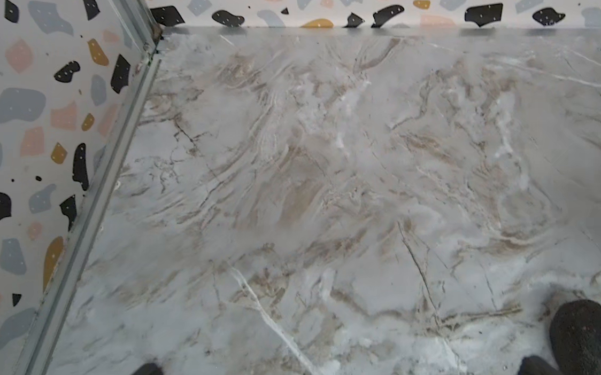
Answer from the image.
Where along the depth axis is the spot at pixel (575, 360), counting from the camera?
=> ~27.0 cm
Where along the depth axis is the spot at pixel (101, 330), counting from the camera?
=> ~36.5 cm
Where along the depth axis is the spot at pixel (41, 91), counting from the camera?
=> ~43.5 cm
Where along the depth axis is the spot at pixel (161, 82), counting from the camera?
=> ~52.0 cm
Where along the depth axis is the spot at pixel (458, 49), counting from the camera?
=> ~49.2 cm
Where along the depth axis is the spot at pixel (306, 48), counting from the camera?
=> ~52.2 cm
